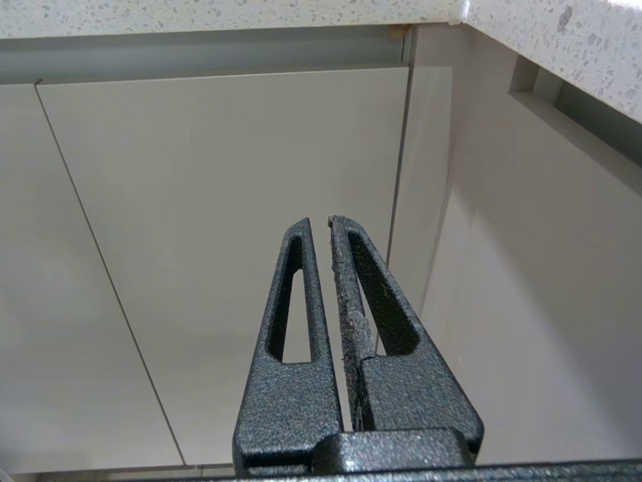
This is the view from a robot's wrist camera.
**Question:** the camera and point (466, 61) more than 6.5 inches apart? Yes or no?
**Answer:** Yes.

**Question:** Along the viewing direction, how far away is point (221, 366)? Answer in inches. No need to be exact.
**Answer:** 22

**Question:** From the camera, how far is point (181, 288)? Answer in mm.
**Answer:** 469

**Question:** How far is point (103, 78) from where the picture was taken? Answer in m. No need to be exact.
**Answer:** 0.34

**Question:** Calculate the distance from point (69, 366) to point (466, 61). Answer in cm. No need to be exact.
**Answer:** 57

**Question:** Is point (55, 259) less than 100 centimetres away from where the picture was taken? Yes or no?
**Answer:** Yes.

